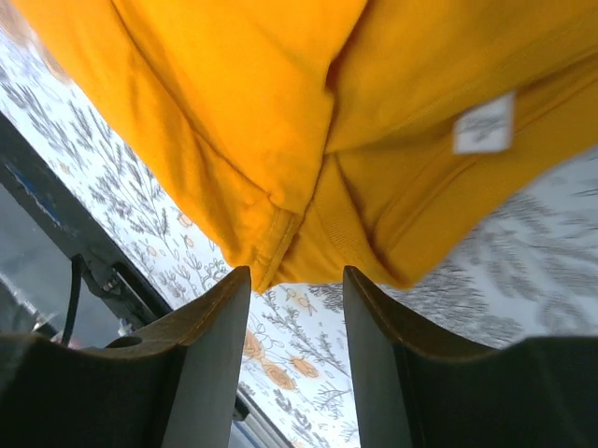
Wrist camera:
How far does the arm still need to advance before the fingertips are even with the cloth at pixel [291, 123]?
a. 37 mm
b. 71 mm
a
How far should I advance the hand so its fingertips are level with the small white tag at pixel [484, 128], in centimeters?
0.8 cm
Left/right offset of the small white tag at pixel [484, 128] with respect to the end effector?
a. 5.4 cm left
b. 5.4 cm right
b
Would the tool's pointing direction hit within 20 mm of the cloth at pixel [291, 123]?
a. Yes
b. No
b
